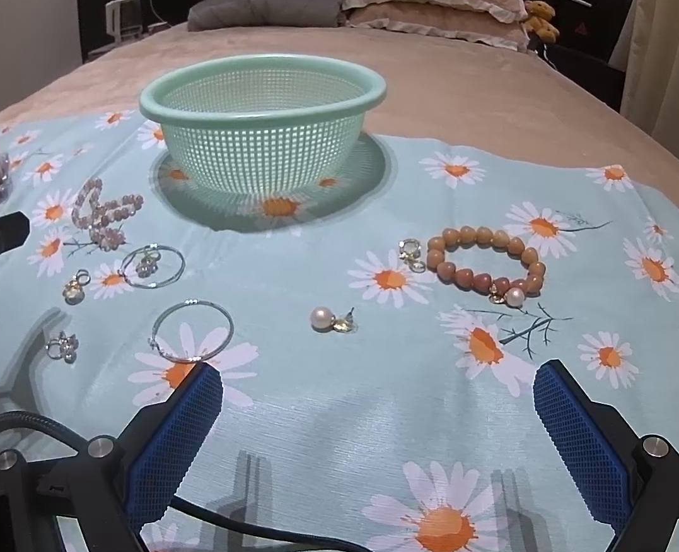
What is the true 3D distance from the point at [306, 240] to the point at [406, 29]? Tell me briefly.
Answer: Around 1292 millimetres, point to point.
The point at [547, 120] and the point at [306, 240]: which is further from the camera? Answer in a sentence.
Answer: The point at [547, 120] lies farther out.
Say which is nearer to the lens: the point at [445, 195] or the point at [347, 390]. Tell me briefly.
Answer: Should be the point at [347, 390].
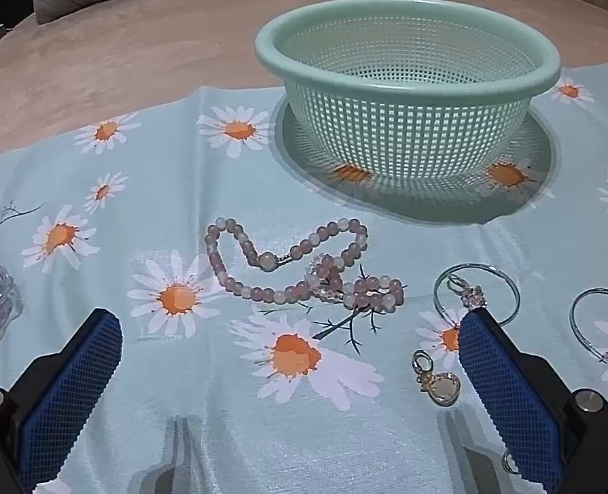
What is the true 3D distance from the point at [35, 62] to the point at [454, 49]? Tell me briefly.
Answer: Around 716 millimetres, point to point.
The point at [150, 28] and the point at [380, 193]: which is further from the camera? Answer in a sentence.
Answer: The point at [150, 28] lies farther out.
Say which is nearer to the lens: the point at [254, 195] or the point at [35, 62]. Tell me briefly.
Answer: Should be the point at [254, 195].
